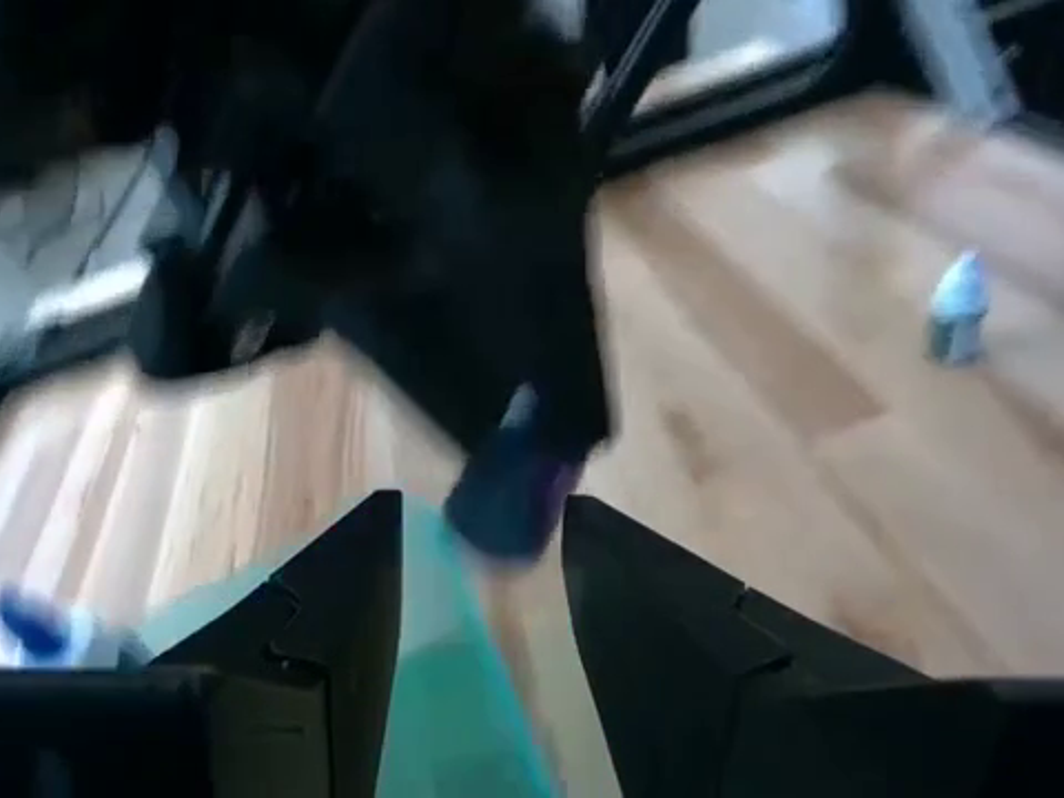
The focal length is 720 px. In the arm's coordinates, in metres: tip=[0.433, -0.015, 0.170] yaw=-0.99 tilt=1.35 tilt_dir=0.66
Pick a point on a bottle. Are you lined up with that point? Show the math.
Bottle: at (960, 295)
Where the gripper would land if lowered straight down: (513, 573)
Error right in the image: about 0.183 m
Error up in the image: about 0.191 m
Image right, in the arm's axes = (cos(yaw), sin(yaw)) = (cos(-0.99), sin(-0.99)) = (0.549, -0.836)
Image up, in the arm's axes = (-sin(yaw), cos(yaw)) = (0.836, 0.549)
Move = error right * image right + error up * image up = 0.183 * (0.549, -0.836) + 0.191 * (0.836, 0.549) = (0.260, -0.048) m
Target = tip + move = (0.433, -0.015) + (0.260, -0.048) = (0.693, -0.063) m
Length of the move = sqrt(0.260^2 + (-0.048)^2) = 0.264 m
Lined up (within 0.02 m)? 0.264 >= 0.02, so no
